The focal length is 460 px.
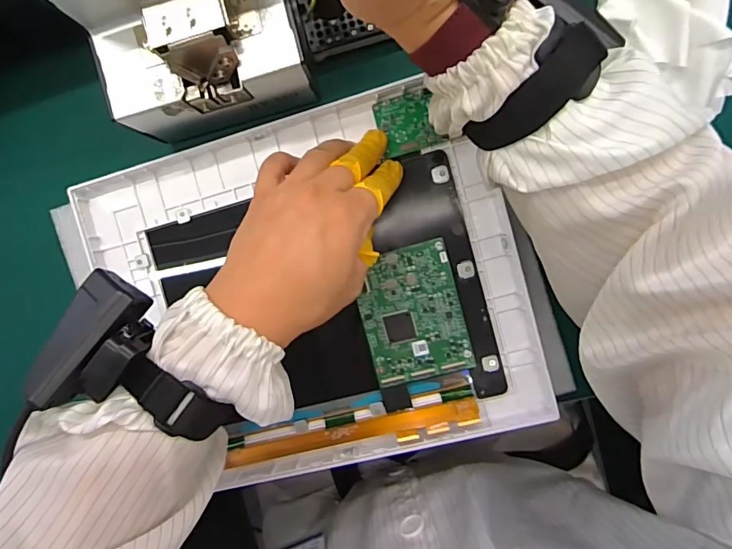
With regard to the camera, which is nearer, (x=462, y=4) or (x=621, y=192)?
(x=462, y=4)

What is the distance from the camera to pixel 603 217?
0.792 ft

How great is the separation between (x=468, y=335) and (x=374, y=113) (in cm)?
17.2

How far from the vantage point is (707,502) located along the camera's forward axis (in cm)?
22.6

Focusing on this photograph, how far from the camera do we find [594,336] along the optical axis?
0.280 meters

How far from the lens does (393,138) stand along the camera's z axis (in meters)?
0.332

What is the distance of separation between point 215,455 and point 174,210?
184mm

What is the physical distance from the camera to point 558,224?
0.256 m

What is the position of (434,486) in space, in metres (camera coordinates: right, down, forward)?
(0.055, 0.173, 0.380)

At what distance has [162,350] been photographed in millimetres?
225

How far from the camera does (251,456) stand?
1.161ft

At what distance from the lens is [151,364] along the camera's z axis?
22.3cm

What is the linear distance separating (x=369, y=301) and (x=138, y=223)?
0.627 ft

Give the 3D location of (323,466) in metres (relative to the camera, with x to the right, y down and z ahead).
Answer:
(-0.032, 0.143, 0.342)

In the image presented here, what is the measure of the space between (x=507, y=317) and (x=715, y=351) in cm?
13.0

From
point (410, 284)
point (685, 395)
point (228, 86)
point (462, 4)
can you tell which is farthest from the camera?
point (410, 284)

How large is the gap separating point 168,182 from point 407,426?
25.8cm

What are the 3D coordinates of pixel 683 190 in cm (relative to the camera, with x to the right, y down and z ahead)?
(14.6, -3.9, 22.7)

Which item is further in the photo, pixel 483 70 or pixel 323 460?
pixel 323 460

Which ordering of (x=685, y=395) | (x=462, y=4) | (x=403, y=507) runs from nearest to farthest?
(x=462, y=4) → (x=685, y=395) → (x=403, y=507)

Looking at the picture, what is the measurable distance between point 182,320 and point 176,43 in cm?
15.4

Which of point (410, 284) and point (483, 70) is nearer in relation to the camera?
point (483, 70)

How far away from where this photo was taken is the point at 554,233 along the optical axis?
26.1 cm
